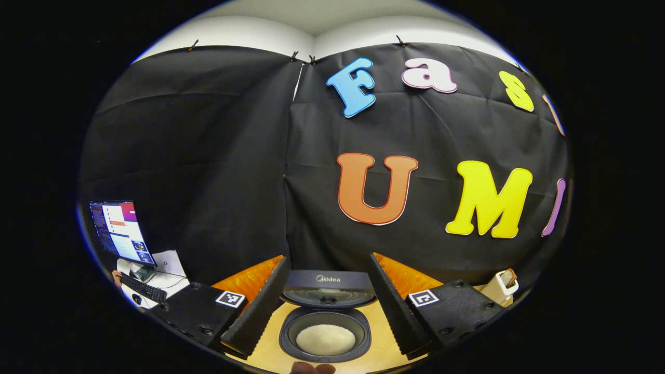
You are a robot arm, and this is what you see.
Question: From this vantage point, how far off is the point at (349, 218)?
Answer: 65.7 centimeters

